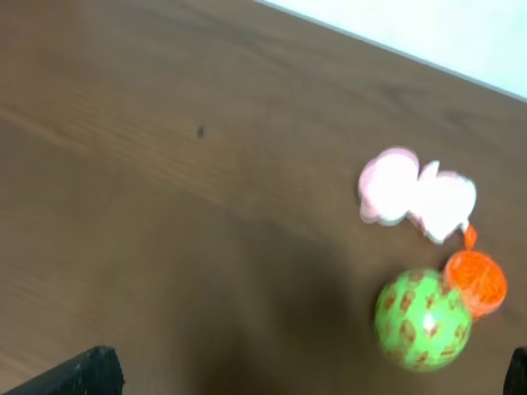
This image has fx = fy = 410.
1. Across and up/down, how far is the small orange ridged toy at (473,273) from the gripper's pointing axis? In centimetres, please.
The sideways and vertical offset from the gripper's axis to the small orange ridged toy at (473,273) is 13.7 cm to the right and 10.7 cm down.
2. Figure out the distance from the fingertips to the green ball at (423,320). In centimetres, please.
The straight-line distance between the gripper tips and the green ball at (423,320) is 17.9 cm.
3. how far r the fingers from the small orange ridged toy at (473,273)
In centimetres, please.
The small orange ridged toy at (473,273) is located 27.1 cm from the end effector's fingertips.
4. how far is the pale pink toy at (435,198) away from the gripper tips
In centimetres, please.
Straight-line range from the fingertips to the pale pink toy at (435,198): 28.9 cm.
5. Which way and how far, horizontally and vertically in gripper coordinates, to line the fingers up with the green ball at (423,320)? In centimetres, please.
The alignment correction needed for the green ball at (423,320) in gripper coordinates is 7.5 cm to the right and 9.4 cm down.
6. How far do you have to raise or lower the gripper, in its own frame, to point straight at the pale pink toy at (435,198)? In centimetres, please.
For the arm to point straight at the pale pink toy at (435,198), its up/down shift in the gripper frame is 6.2 cm down.
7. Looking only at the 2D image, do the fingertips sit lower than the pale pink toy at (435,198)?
Yes.
